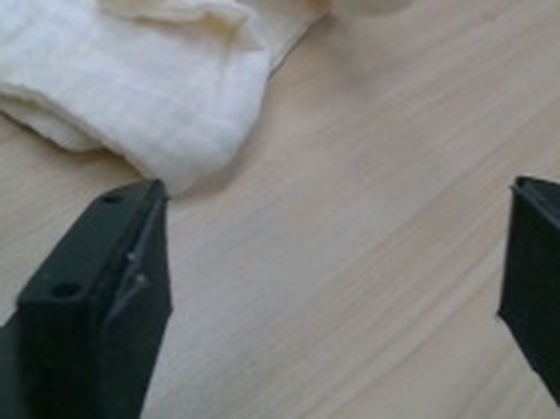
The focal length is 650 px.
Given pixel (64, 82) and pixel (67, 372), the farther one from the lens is pixel (64, 82).
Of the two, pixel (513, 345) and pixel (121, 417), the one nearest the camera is pixel (121, 417).
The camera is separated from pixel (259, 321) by seventeen centimetres.
